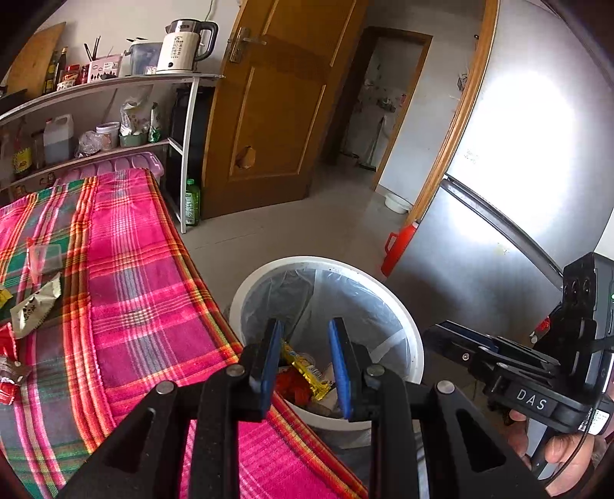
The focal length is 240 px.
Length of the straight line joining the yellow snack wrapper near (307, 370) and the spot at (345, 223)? 53.3 inches.
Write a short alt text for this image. A gripper reaches over a lined trash bin next to a table covered in pink plaid cloth.
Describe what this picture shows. A black gripper with blue-lined fingers is over a white, plastic-lined bin holding wrappers, beside a table with a bright plaid cloth, with a shelf, an open wooden door and a silver refrigerator in the background.
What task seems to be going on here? Throwing wrappers into a trash bin
